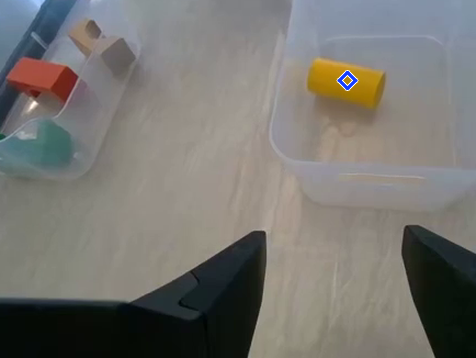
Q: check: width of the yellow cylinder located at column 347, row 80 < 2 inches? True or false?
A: true
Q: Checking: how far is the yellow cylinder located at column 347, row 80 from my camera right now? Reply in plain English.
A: I'd say 11.4 inches.
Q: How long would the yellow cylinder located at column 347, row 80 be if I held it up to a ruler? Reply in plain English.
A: around 2.5 inches
